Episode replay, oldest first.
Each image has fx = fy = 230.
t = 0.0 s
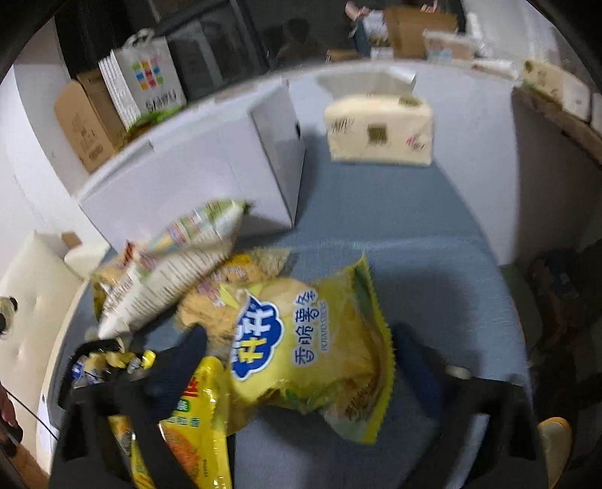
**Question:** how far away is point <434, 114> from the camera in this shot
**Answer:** 31.1 cm

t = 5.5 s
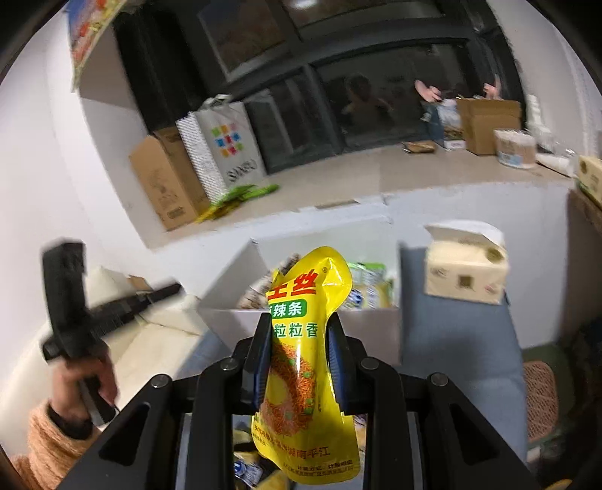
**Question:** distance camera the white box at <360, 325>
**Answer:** 23.1 cm

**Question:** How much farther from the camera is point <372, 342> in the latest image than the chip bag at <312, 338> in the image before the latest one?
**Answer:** 15.5 cm

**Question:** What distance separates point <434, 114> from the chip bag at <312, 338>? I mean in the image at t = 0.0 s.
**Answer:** 45.2 cm

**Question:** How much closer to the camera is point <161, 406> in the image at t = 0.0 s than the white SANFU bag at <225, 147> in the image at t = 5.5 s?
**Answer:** 77.5 cm

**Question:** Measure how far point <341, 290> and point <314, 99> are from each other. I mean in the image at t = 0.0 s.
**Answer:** 37.9 cm

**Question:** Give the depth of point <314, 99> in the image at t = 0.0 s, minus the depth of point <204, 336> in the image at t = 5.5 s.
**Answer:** -11.6 cm

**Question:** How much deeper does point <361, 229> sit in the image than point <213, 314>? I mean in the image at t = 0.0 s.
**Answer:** 4.2 cm

